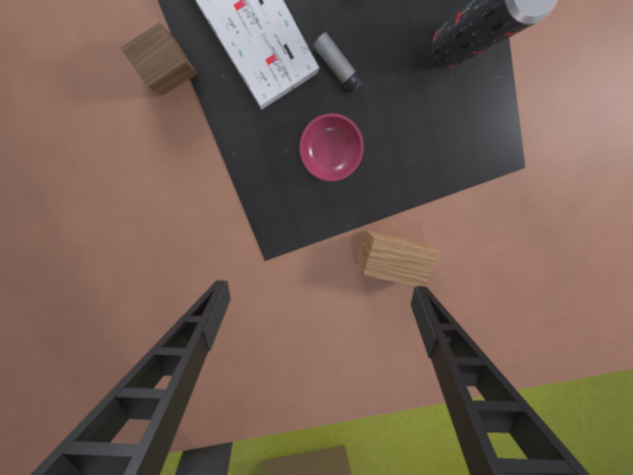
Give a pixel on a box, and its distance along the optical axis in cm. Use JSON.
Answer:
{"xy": [261, 45], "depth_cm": 33.6}

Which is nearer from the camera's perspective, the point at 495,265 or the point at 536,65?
the point at 536,65

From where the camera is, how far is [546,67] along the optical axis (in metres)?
0.41

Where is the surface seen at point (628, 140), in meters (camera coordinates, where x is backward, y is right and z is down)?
(-0.447, 0.473, -0.147)

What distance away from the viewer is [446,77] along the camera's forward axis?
39.2cm

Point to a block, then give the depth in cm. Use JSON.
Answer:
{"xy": [158, 60], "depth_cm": 31.0}

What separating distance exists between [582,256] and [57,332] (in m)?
0.82

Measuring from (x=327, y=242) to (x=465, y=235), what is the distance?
8.48 inches

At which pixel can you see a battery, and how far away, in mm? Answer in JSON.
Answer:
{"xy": [338, 62], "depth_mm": 354}

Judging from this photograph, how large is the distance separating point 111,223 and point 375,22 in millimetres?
426

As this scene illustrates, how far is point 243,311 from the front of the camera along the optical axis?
44.3 centimetres

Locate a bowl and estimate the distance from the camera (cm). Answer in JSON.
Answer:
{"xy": [331, 147], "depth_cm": 39.3}

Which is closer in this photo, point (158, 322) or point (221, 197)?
point (221, 197)

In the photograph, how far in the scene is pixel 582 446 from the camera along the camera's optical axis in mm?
1581

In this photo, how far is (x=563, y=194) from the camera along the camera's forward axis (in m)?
0.46

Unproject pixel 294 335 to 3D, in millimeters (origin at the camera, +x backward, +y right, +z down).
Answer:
(-463, -35, 154)

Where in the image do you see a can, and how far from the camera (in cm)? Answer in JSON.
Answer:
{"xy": [485, 26], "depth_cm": 29.0}

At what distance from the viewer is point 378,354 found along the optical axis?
491mm

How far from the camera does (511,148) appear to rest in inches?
16.82

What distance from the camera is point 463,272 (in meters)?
0.47

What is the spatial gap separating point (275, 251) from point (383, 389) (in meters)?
0.31

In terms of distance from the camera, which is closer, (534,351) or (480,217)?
(480,217)
